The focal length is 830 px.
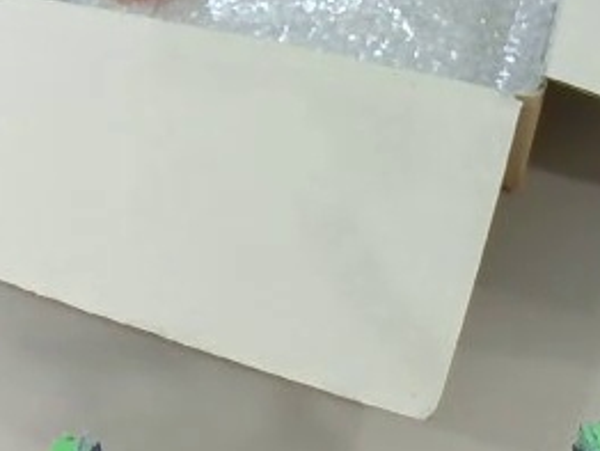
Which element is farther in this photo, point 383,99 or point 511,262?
point 511,262

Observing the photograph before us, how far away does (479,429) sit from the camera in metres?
0.369

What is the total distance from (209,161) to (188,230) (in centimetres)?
2.9

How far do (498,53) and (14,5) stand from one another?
244 mm

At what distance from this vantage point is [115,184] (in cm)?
34.5

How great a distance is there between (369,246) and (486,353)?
0.102 metres

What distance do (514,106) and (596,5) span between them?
5.5cm

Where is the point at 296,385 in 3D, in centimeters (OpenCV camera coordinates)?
(-0.2, 7.6, 39.1)

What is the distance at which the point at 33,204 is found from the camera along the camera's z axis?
1.159 ft

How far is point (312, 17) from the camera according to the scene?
0.447 metres

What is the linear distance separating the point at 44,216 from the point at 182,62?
89mm

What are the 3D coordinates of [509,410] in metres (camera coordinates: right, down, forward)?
(0.096, 0.086, 0.369)

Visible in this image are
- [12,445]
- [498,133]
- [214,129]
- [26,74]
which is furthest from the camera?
[12,445]

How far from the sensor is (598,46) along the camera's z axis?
30.4 centimetres

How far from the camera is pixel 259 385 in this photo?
39.4 centimetres

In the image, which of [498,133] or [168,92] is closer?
[498,133]

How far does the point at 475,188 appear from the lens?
1.018 ft

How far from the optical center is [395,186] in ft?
1.041

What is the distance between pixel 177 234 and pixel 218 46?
81 mm

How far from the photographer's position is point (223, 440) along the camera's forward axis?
0.389 metres

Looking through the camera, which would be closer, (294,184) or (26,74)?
(294,184)

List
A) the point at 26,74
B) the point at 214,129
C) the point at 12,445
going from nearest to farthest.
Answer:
the point at 214,129, the point at 26,74, the point at 12,445

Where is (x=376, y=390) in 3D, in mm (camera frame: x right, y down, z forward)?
(29, 62, 307)
